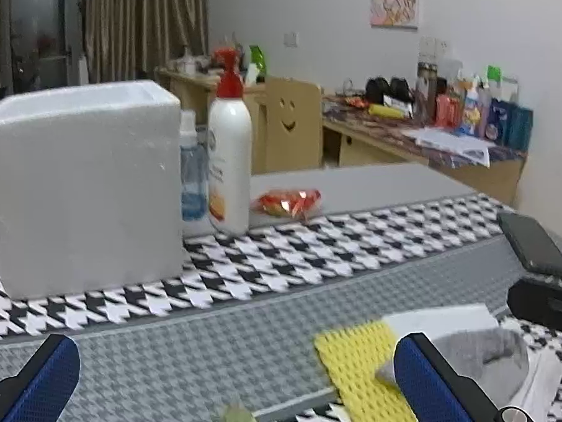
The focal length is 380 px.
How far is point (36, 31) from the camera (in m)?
3.02
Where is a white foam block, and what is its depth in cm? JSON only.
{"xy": [75, 169], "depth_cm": 26.7}
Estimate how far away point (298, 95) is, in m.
1.18
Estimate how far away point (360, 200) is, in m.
0.52
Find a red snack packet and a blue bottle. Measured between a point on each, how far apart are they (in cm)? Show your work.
Red snack packet: at (275, 203), depth: about 46.3 cm
Blue bottle: at (193, 152), depth: about 42.2 cm
Difference across the image: about 11.1 cm
Depth difference = 46.3 - 42.2 = 4.1 cm
Total distance = sqrt(difference across the image^2 + depth difference^2) = sqrt(11.1^2 + 4.1^2) = 11.8 cm
